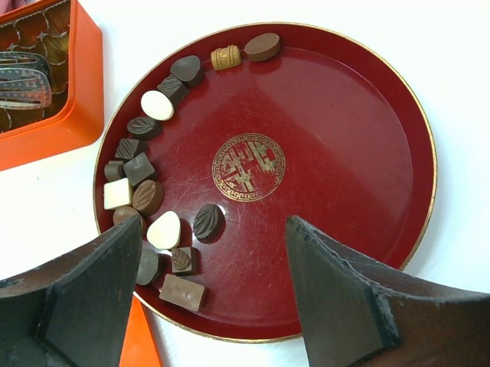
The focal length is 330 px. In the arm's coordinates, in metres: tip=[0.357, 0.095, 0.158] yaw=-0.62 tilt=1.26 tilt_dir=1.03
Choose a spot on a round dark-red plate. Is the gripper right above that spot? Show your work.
Round dark-red plate: at (295, 137)
Spot straight below the gripper: (254, 262)
Gap right in the image ≈ 0.044 m
Gap up in the image ≈ 0.115 m
Image right, in the arm's axes = (cos(yaw), sin(yaw)) = (cos(-0.62), sin(-0.62)) = (0.814, -0.581)
Image up, in the arm's axes = (-sin(yaw), cos(yaw)) = (0.581, 0.814)
Move = gap right × image right + gap up × image up = 0.044 × (0.814, -0.581) + 0.115 × (0.581, 0.814) = (0.103, 0.068) m
Target = tip + move = (0.357, 0.095) + (0.103, 0.068) = (0.460, 0.163) m
Length of the move = √(0.103² + 0.068²) = 0.123 m
Lined up (within 0.02 m)? 0.123 ≥ 0.02, so no
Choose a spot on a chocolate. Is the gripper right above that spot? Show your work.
Chocolate: at (182, 292)
Spot straight below the gripper: (254, 262)
Gap right in the image ≈ -0.059 m
Gap up in the image ≈ -0.024 m
Image right, in the arm's axes = (cos(yaw), sin(yaw)) = (cos(-0.62), sin(-0.62)) = (0.814, -0.581)
Image up, in the arm's axes = (-sin(yaw), cos(yaw)) = (0.581, 0.814)
Move = gap right × image right + gap up × image up = -0.059 × (0.814, -0.581) + (-0.024) × (0.581, 0.814) = (-0.062, 0.015) m
Target = tip + move = (0.357, 0.095) + (-0.062, 0.015) = (0.295, 0.110) m
Length of the move = √((-0.062)² + 0.015²) = 0.064 m
Lined up (within 0.02 m)? 0.064 ≥ 0.02, so no
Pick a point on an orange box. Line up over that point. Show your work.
Orange box: at (67, 131)
Spot straight below the gripper: (254, 262)
Gap right in the image ≈ -0.188 m
Gap up in the image ≈ 0.137 m
Image right, in the arm's axes = (cos(yaw), sin(yaw)) = (cos(-0.62), sin(-0.62)) = (0.814, -0.581)
Image up, in the arm's axes = (-sin(yaw), cos(yaw)) = (0.581, 0.814)
Move = gap right × image right + gap up × image up = -0.188 × (0.814, -0.581) + 0.137 × (0.581, 0.814) = (-0.073, 0.221) m
Target = tip + move = (0.357, 0.095) + (-0.073, 0.221) = (0.284, 0.316) m
Length of the move = √((-0.073)² + 0.221²) = 0.233 m
Already lined up (within 0.02 m)? 0.233 ≥ 0.02, so no
